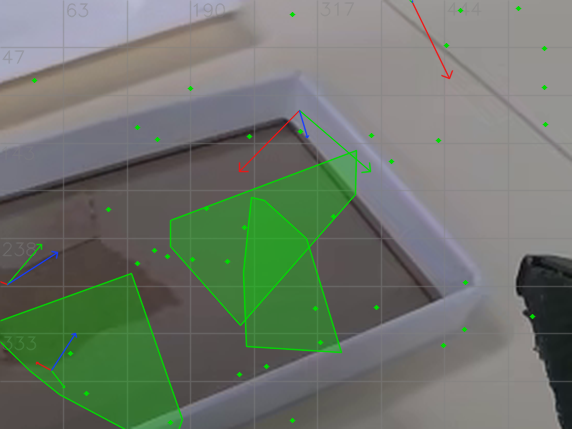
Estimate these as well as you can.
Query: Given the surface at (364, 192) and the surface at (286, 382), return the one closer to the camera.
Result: The surface at (286, 382) sits closer.
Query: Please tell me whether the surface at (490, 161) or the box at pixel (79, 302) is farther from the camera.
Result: That's the surface at (490, 161).
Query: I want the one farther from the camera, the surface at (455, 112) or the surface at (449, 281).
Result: The surface at (455, 112) is the farther one.
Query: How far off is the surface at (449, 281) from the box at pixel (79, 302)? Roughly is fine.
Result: About 99 millimeters.
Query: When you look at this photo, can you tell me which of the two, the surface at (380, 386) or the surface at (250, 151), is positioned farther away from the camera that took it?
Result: The more distant is the surface at (250, 151).
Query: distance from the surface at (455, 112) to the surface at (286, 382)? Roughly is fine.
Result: Somewhere around 128 millimeters.
